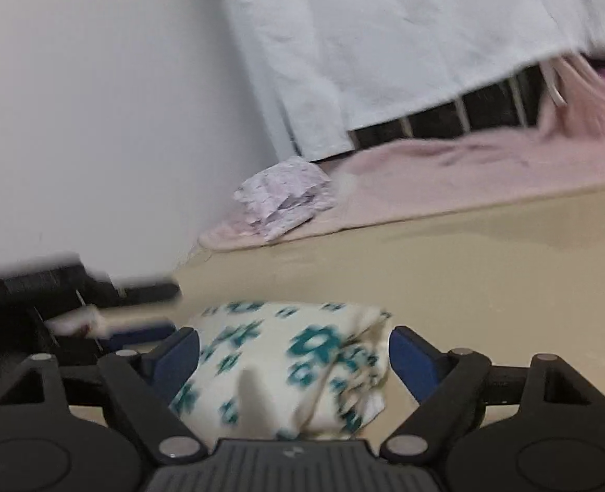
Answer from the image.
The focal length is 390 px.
nearer of point <261, 75> and point <299, 102> ... point <299, 102>
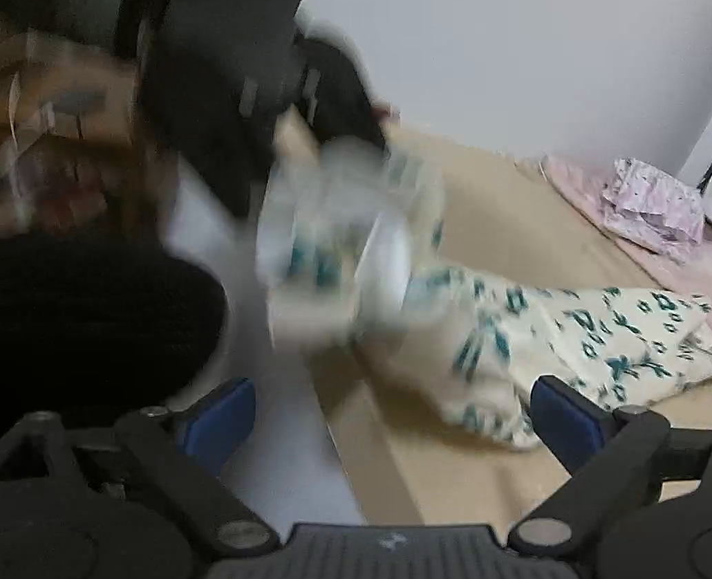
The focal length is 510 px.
nearer of point <406, 5> and point <460, 458> ... point <460, 458>
